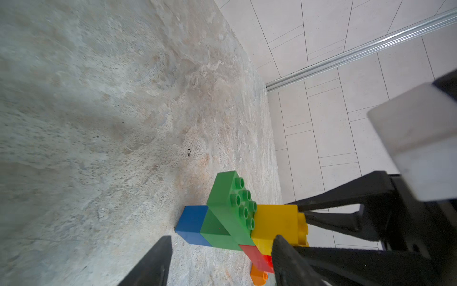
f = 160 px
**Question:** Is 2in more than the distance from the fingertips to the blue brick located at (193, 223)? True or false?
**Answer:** false

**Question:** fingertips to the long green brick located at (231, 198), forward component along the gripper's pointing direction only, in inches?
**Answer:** about 1in

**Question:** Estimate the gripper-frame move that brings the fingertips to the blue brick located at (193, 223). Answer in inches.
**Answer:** left by 1in, down by 2in and forward by 2in

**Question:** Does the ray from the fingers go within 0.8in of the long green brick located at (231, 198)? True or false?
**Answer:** true

